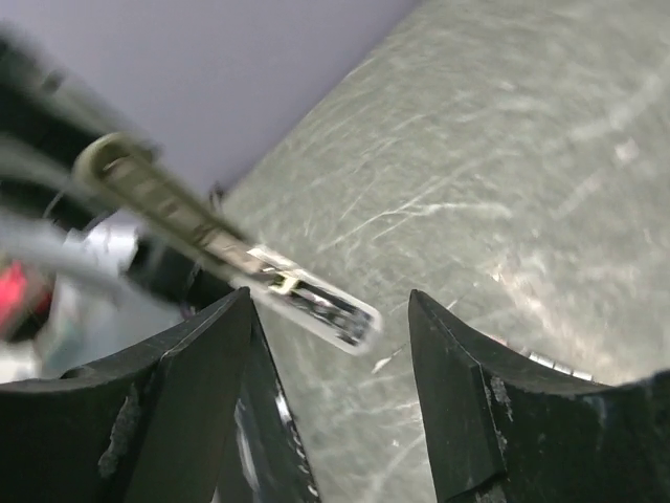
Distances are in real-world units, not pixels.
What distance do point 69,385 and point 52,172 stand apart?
0.638 feet

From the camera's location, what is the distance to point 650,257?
31.6 cm

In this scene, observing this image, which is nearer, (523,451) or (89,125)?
(523,451)

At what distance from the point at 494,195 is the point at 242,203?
46.3 cm

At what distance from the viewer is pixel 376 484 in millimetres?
354

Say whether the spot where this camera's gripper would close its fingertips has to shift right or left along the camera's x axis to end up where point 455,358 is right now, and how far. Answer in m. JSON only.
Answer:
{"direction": "right", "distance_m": 0.029}

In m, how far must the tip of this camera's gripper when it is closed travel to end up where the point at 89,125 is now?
0.18

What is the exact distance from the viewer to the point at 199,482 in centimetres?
9.8

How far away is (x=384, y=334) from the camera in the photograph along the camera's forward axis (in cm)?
42.6

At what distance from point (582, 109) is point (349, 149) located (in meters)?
0.32

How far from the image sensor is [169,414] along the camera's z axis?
3.19 inches

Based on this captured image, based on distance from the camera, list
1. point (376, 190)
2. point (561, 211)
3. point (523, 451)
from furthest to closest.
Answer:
1. point (376, 190)
2. point (561, 211)
3. point (523, 451)

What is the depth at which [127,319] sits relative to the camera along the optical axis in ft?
2.58

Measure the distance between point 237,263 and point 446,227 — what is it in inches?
10.94

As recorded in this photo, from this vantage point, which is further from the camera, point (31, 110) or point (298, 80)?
point (298, 80)

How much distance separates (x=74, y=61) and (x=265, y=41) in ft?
0.97

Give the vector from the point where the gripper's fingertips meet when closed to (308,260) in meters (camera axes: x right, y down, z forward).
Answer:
(-0.041, -0.004, 0.407)

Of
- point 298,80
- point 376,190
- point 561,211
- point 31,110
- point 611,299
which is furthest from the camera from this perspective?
point 298,80

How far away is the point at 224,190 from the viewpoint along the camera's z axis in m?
0.83

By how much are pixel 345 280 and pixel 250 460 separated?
0.732 ft

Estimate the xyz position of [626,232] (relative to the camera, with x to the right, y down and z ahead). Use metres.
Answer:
(0.233, -0.014, 0.335)

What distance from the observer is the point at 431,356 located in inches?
4.31

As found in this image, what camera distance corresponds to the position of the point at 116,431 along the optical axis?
2.47 inches

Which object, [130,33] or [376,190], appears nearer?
[376,190]

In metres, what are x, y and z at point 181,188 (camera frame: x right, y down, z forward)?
(-0.083, -0.032, 0.212)

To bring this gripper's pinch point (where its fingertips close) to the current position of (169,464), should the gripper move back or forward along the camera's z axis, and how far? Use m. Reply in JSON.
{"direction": "back", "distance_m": 0.068}

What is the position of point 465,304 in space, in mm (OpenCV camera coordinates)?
(116, 52, 389)
